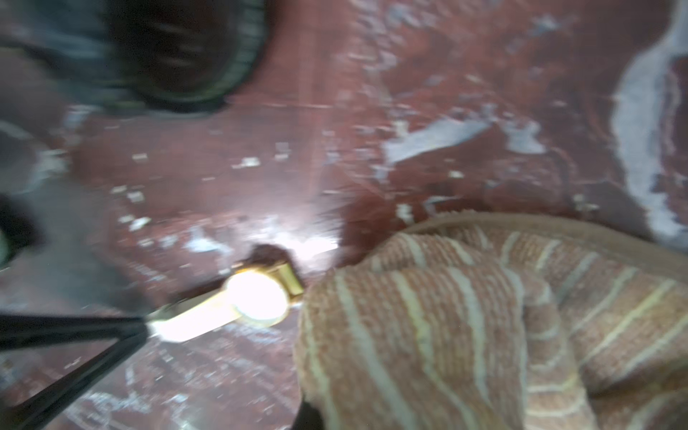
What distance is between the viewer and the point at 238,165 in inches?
4.02

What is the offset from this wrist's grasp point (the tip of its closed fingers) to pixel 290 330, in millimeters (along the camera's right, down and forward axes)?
(-26, 9, 35)

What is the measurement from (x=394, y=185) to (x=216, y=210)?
0.267 ft

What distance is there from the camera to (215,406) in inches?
6.92

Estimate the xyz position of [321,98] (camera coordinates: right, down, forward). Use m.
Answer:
(-0.006, -0.037, 0.086)

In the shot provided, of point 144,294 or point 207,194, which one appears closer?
point 207,194

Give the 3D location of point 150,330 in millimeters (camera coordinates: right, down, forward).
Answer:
(-114, 68, 148)

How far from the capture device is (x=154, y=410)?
0.200 metres

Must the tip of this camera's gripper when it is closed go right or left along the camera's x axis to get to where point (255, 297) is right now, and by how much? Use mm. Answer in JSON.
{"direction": "left", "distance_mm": 39}

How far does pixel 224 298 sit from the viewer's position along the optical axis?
12.3 centimetres

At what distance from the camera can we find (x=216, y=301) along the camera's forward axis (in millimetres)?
126

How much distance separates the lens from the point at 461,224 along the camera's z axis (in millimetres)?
90

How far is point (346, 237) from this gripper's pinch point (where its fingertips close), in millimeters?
41

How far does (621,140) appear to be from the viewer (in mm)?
71

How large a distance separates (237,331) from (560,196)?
16.2 cm

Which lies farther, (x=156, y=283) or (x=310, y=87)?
(x=156, y=283)

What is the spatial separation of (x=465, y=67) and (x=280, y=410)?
0.199 metres

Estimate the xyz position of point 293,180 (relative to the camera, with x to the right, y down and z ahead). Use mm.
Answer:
(-18, -12, 99)

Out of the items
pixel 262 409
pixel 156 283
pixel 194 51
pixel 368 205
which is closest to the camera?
pixel 194 51

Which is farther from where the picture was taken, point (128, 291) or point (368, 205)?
point (128, 291)

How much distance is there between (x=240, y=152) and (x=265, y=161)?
11 mm

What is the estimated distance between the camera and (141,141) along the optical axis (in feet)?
0.357

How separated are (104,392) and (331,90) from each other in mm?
301

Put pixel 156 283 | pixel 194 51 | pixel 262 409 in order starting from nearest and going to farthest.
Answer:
1. pixel 194 51
2. pixel 156 283
3. pixel 262 409

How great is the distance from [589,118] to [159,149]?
0.520ft

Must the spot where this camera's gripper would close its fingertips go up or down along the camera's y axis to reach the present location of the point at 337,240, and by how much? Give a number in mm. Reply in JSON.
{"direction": "up", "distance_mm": 39}

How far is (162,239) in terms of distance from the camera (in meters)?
0.127
